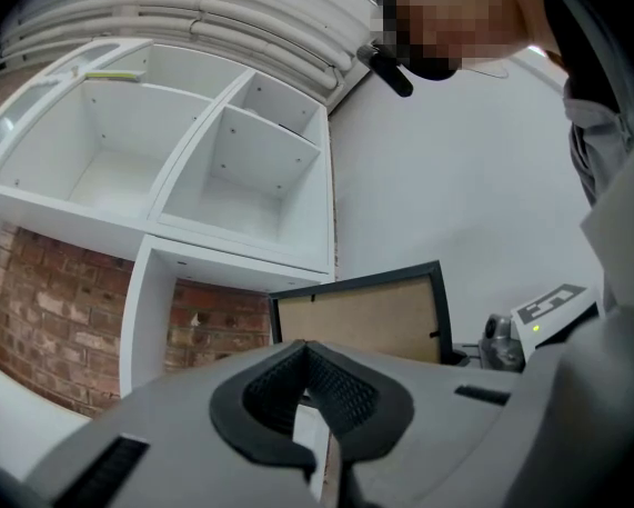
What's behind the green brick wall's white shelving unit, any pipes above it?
The brick is red, not green; white pipes run above.
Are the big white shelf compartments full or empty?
The big white compartments look empty.
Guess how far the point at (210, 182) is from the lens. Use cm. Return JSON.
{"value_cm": 43.6}
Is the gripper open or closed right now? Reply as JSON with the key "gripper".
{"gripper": "open"}
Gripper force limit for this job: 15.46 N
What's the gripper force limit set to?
15.46 N
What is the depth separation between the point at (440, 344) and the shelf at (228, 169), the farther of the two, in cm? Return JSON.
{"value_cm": 31.0}
